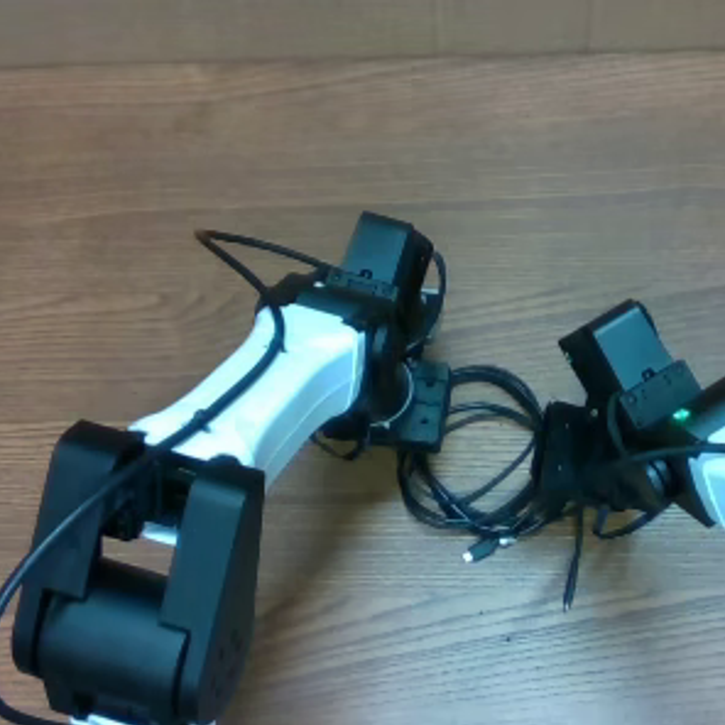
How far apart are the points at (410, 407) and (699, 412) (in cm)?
26.3
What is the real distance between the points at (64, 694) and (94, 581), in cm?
5.6
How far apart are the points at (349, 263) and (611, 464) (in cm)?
22.4
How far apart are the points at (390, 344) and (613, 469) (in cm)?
17.8
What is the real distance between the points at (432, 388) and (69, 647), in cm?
40.3
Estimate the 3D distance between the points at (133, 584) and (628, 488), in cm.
36.9
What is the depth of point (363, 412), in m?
0.807
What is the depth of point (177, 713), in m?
0.500
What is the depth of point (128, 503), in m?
0.531
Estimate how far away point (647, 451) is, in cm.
66.3
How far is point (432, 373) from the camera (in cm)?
85.5
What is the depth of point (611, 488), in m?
0.782
